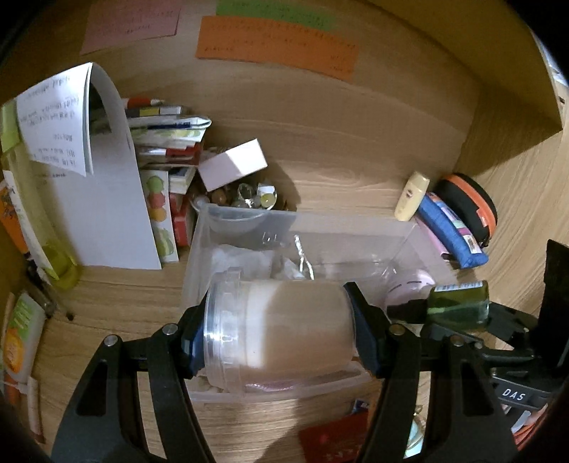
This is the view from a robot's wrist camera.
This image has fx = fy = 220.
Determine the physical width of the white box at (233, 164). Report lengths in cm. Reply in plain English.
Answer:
The white box at (233, 164) has a width of 3.3cm.
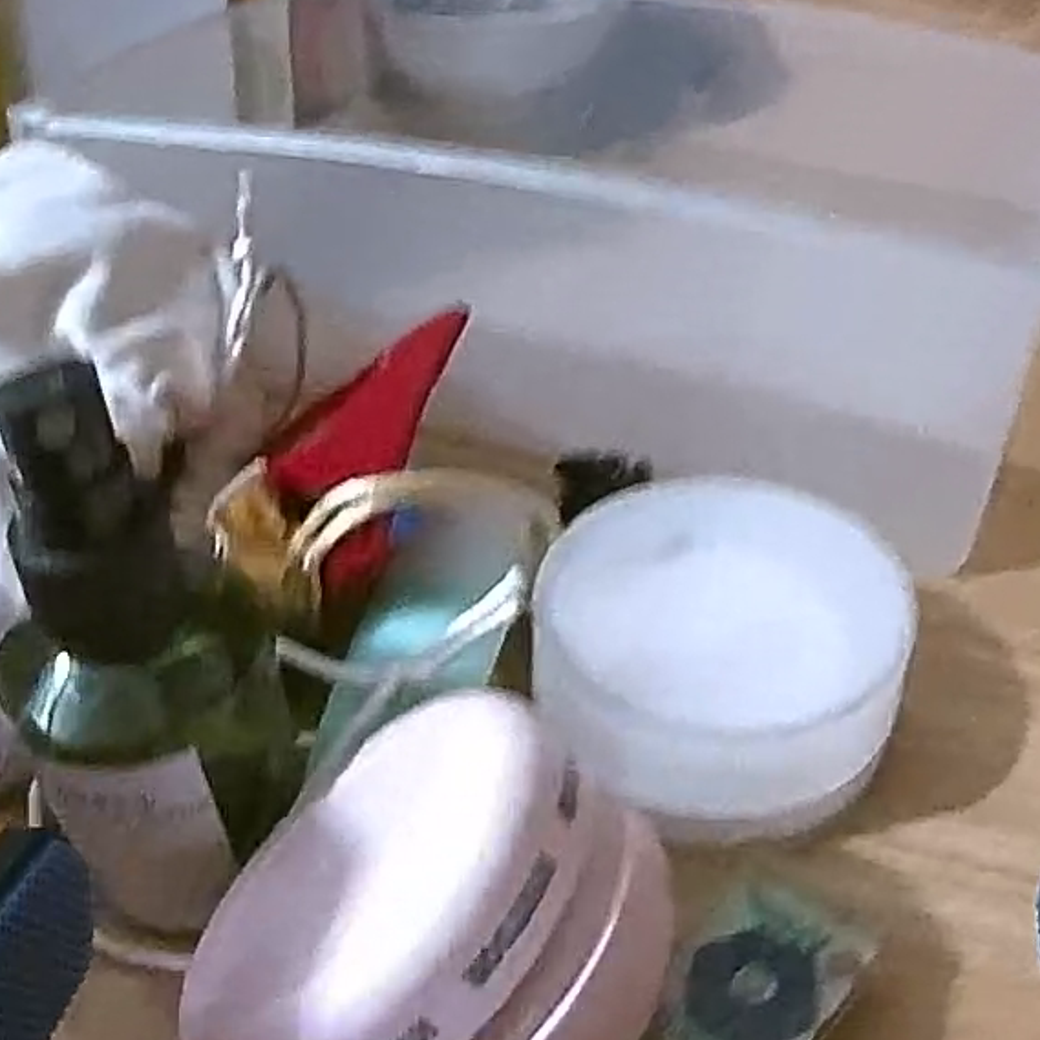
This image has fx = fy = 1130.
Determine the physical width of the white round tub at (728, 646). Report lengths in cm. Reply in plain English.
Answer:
The white round tub at (728, 646) has a width of 6.0cm.
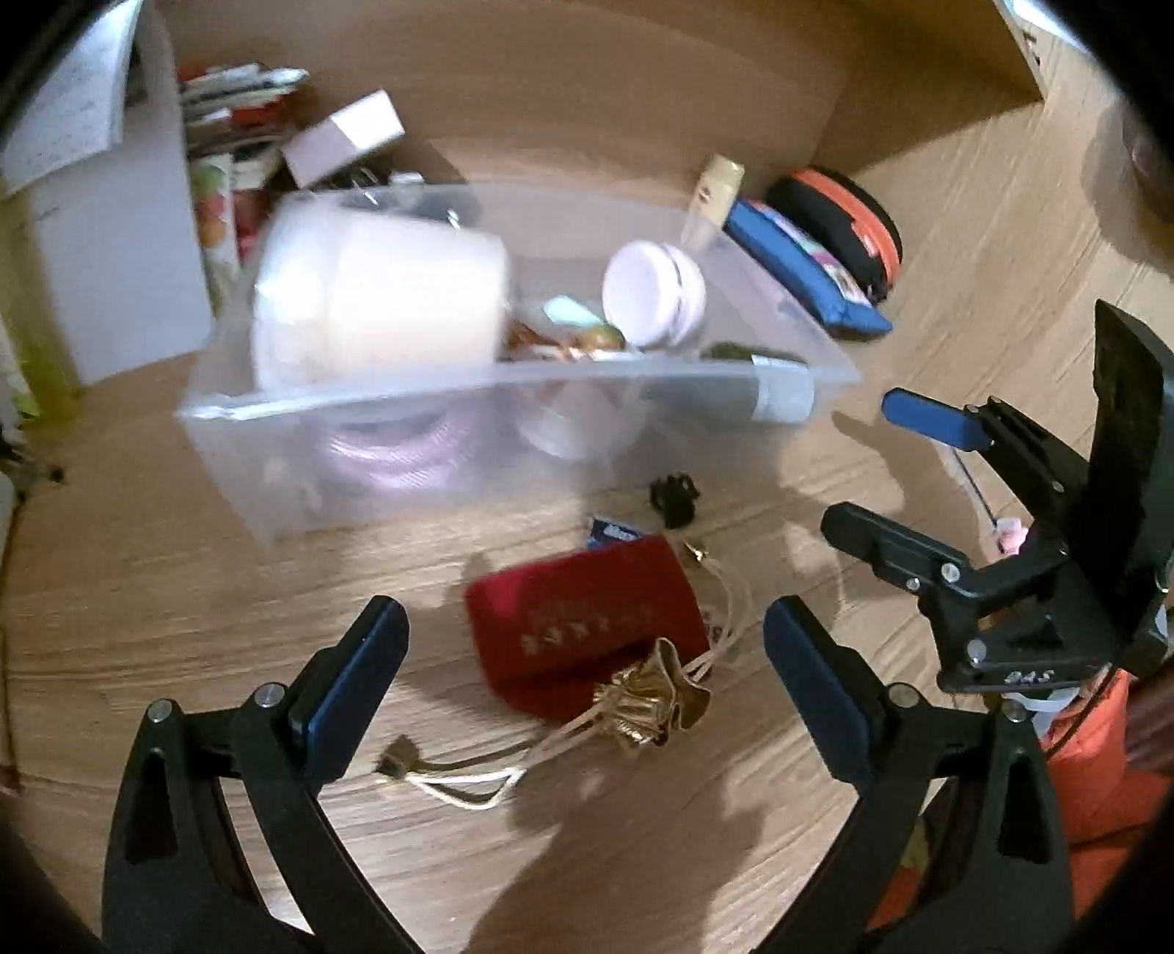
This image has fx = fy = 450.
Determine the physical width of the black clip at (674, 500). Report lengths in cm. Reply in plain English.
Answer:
The black clip at (674, 500) has a width of 2.1cm.
